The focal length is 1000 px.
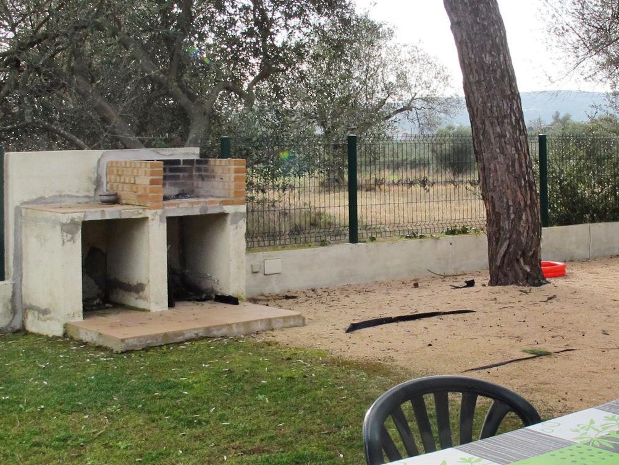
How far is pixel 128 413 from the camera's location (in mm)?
6233

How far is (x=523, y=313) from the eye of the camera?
9828 millimetres

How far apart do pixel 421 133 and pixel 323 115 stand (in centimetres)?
325

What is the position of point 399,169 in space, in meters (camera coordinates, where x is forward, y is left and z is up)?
(12.32, -1.11, 0.78)

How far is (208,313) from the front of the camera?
9.41m

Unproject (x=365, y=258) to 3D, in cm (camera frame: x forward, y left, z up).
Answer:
(1222, -69, -32)

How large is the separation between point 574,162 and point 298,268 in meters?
5.22

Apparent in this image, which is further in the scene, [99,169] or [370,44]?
[370,44]

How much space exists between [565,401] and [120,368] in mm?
3320

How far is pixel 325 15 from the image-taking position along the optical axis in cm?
1516

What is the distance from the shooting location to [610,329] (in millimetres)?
8924

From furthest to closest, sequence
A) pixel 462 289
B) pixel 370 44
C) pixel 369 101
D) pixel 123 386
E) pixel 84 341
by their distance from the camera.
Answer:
pixel 369 101 → pixel 370 44 → pixel 462 289 → pixel 84 341 → pixel 123 386

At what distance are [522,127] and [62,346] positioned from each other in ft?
19.5

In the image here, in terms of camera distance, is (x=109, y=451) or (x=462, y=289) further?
(x=462, y=289)

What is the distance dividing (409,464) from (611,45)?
1882 cm

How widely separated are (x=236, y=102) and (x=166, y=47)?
51.0 inches

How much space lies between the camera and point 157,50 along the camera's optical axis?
14692mm

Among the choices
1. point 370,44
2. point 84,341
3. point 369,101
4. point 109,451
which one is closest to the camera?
point 109,451

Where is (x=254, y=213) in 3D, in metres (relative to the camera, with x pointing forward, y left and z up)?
(11.63, 0.63, 0.21)

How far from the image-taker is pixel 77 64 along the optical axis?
45.9 feet

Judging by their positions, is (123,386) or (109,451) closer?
(109,451)

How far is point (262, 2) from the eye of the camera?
1498 cm

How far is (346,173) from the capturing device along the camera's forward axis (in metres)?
11.9
